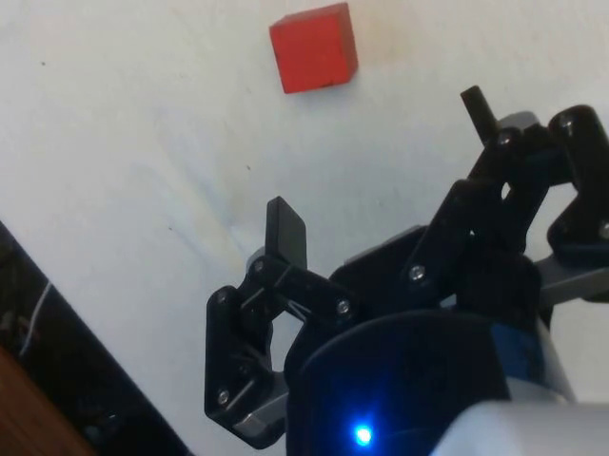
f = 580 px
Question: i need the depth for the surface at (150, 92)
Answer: 503 mm

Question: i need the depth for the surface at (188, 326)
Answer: 629 mm

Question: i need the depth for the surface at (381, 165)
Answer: 487 mm

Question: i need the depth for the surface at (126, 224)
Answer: 581 mm

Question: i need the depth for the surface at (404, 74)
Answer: 446 mm

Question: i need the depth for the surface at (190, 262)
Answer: 585 mm

